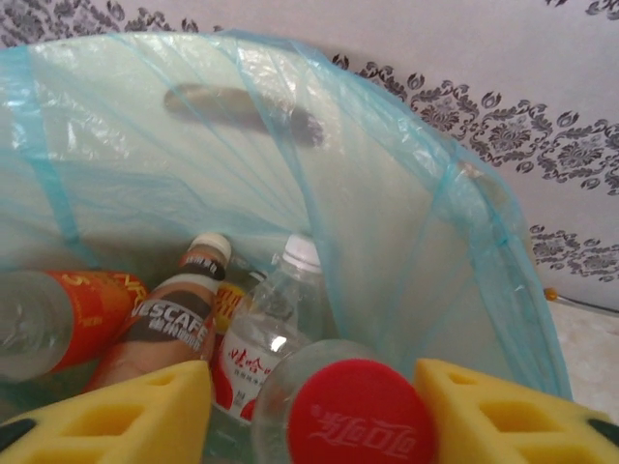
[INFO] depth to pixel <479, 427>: 6 centimetres
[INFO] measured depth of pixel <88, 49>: 17 centimetres
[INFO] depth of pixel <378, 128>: 18 centimetres
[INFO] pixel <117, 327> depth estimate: 23 centimetres
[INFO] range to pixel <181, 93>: 20 centimetres
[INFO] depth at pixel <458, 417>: 7 centimetres
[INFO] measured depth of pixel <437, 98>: 30 centimetres
